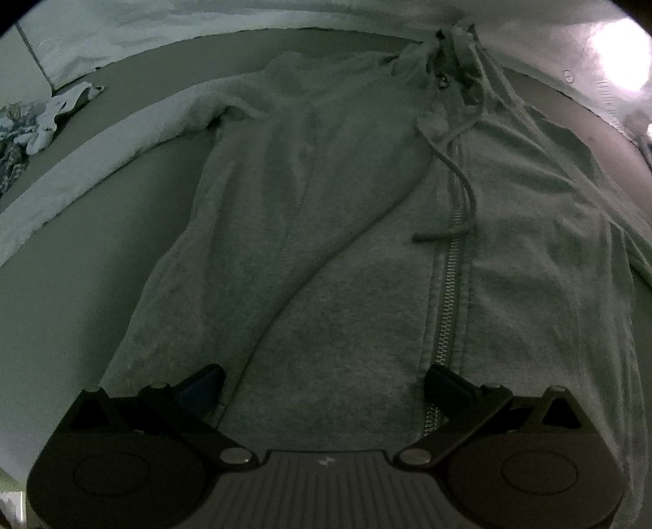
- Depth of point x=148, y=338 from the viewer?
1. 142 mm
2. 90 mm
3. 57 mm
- 1
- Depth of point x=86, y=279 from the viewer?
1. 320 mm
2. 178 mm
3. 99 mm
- 2
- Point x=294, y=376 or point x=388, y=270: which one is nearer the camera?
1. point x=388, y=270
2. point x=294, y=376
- 2
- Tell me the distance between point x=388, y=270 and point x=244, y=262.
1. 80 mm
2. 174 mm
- 1
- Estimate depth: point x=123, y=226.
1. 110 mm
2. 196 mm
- 2
